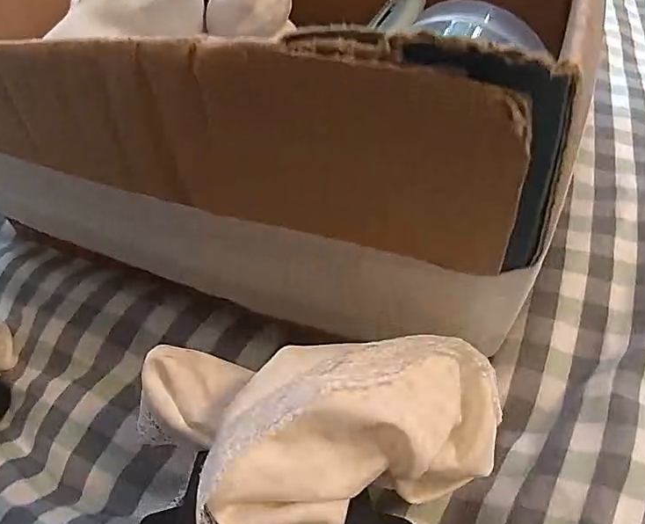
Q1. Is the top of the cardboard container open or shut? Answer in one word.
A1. Open

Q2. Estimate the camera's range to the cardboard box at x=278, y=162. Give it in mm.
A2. 105 millimetres

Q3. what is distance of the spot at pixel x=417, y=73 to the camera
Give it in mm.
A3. 78 millimetres

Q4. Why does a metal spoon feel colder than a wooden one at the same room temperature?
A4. Metal conducts heat away from your hand faster than wood does.

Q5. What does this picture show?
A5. A cream, lace-trimmed piece of fabric is in front of an open cardboard box on a checkered cloth.

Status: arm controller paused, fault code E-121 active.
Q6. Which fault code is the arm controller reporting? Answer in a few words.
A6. E-121

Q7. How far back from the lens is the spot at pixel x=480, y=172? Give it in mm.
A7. 88 millimetres

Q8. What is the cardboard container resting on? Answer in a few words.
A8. On a checkered cloth

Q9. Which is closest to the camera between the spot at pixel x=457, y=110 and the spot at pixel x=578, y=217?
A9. the spot at pixel x=457, y=110

